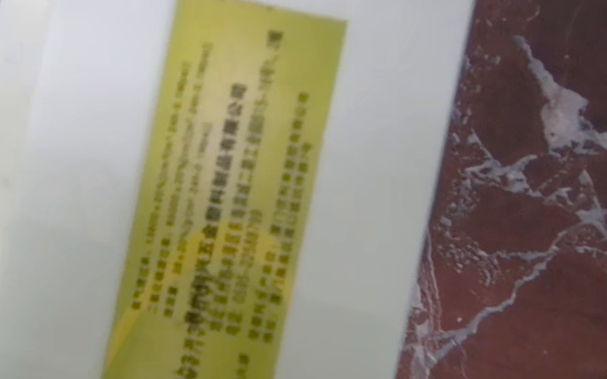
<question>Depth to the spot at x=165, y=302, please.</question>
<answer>The spot at x=165, y=302 sits about 7.9 centimetres away.</answer>
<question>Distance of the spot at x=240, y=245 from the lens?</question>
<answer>About 8.3 centimetres.</answer>
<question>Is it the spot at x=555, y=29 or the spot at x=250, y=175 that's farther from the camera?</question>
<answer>The spot at x=555, y=29, by depth.</answer>
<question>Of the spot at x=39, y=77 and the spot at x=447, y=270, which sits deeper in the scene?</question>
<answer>I'd go with the spot at x=447, y=270.</answer>
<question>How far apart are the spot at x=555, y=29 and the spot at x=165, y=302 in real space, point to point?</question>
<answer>About 19.2 centimetres apart.</answer>
